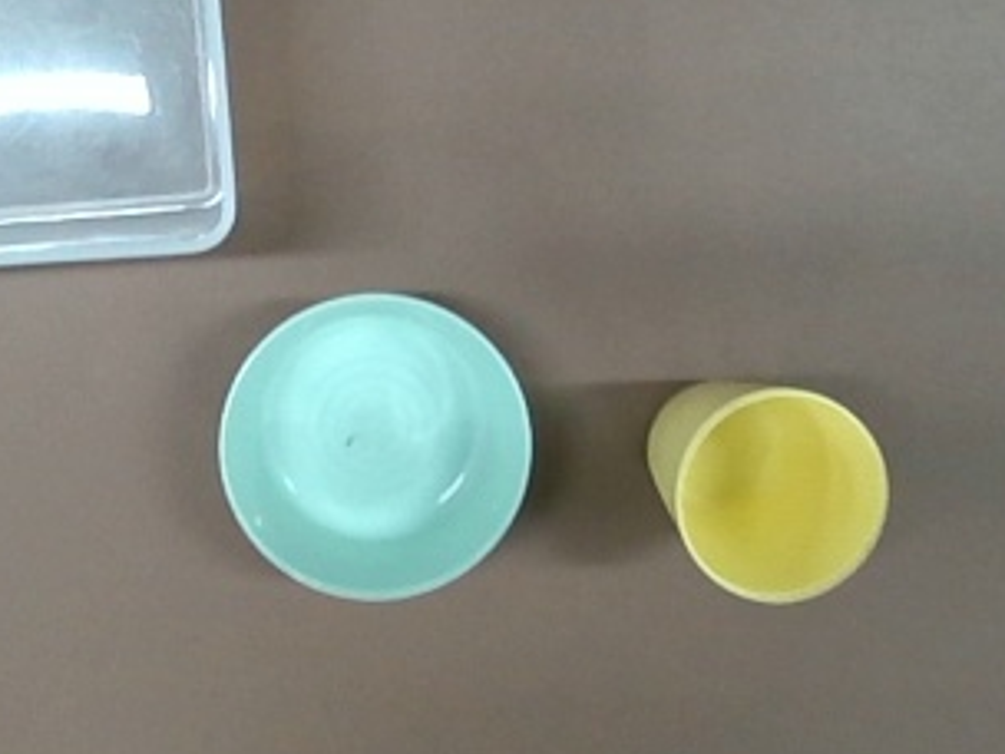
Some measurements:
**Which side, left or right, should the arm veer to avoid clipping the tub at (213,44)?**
right

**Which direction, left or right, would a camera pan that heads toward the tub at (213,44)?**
left

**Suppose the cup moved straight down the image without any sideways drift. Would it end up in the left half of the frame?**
no

